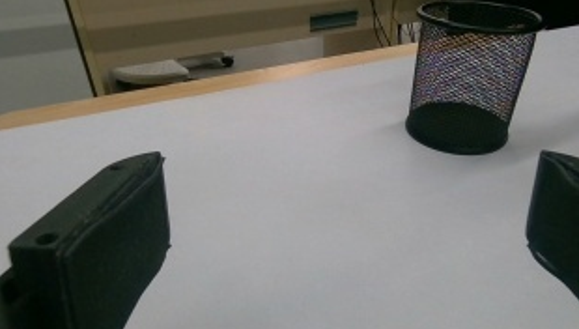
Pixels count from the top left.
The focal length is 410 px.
Prompt: I need the actual distance from the cup at pixel (469, 77) to point (28, 171), not the on-screen one. Use a full sentence.
Response: The distance separating the cup at pixel (469, 77) and point (28, 171) is roughly 33.1 centimeters.

Prompt: distance from point (19, 171) to point (86, 221)? Use a full sentence.
Response: The straight-line distance between point (19, 171) and point (86, 221) is 29.4 centimeters.

Prompt: How far from the camera would you say the cup at pixel (469, 77) is? Use a full sentence.
Response: The distance from the camera to the cup at pixel (469, 77) is 27.9 centimeters.

Prompt: What's the depth to point (107, 124)? Use a full sentence.
Response: Seen from the camera, point (107, 124) lies at a depth of 36.8 centimeters.

Prompt: How far does the camera sit from point (55, 28)? Use a full sentence.
Response: From the viewpoint of this photo, point (55, 28) is 119.1 centimeters away.

Prompt: Camera-to-point (139, 240) range? Use a full sentence.
Response: Point (139, 240) has a depth from the camera of 8.4 centimeters.

Prompt: Taking point (103, 324) as the reference, how far behind it is point (28, 171) in depth? Use a full sentence.
Response: The additional distance from the camera to point (28, 171), beyond point (103, 324), is 23.6 centimeters.

